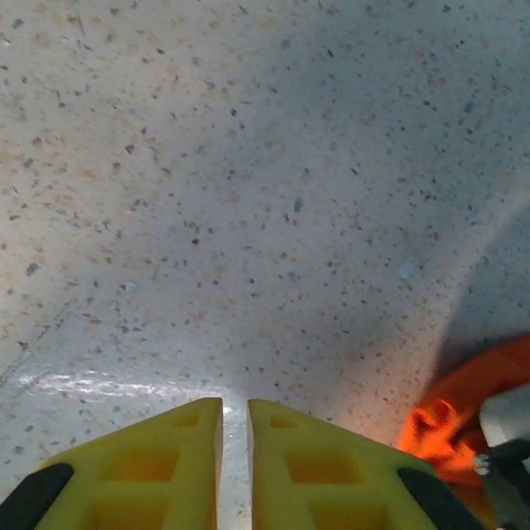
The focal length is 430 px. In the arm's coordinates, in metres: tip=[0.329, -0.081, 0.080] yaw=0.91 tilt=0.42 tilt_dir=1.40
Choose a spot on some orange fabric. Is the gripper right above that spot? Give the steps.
Orange fabric: at (441, 433)
Spot straight below the gripper: (165, 310)
Error right in the image ≈ 0.125 m
Error up in the image ≈ -0.074 m
Image right, in the arm's axes = (cos(yaw), sin(yaw)) = (cos(0.91), sin(0.91)) = (0.614, 0.790)
Image up, in the arm's axes = (-sin(yaw), cos(yaw)) = (-0.790, 0.614)
Move = error right * image right + error up * image up = 0.125 * (0.614, 0.790) + (-0.074) * (-0.790, 0.614) = (0.135, 0.053) m
Target = tip + move = (0.329, -0.081) + (0.135, 0.053) = (0.464, -0.028) m
Length of the move = sqrt(0.135^2 + 0.053^2) = 0.145 m
Lined up (within 0.02 m)? 0.145 >= 0.02, so no
